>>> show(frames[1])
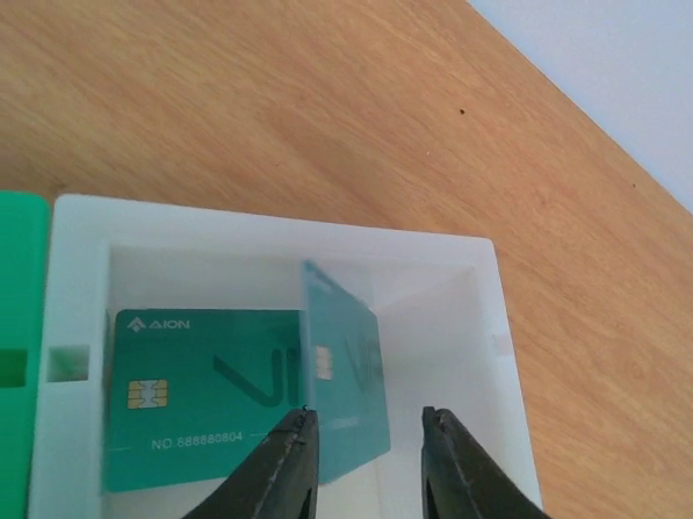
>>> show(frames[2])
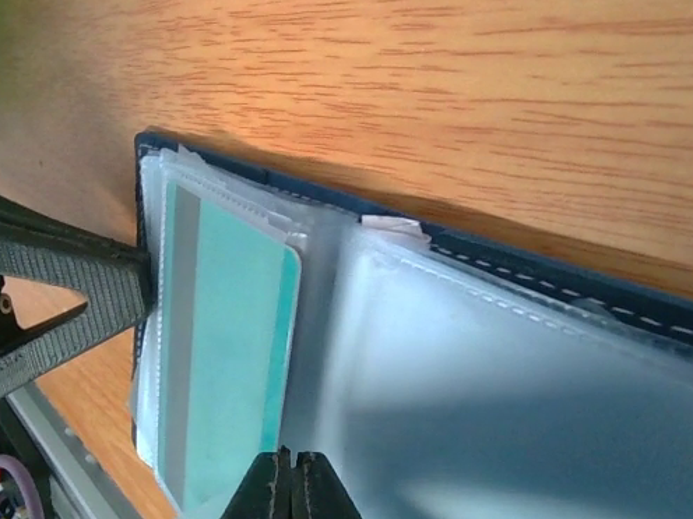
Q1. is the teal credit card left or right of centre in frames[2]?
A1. Left.

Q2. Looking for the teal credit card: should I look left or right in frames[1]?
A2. Left.

